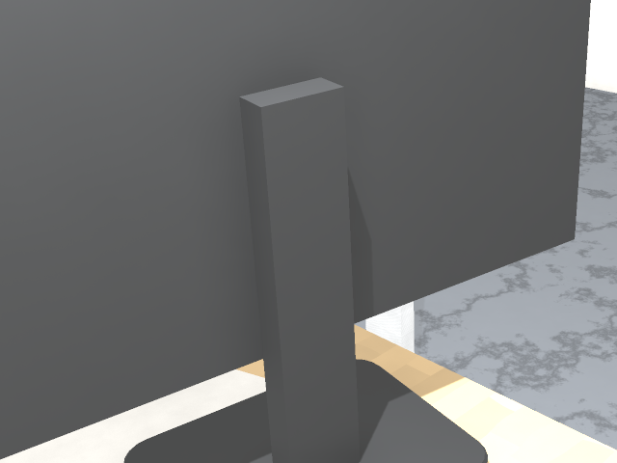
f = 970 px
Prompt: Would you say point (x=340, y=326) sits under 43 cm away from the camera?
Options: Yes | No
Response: No

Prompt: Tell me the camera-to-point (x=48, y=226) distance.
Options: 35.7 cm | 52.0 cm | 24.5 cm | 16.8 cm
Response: 52.0 cm

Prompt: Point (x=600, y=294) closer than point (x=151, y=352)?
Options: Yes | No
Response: No

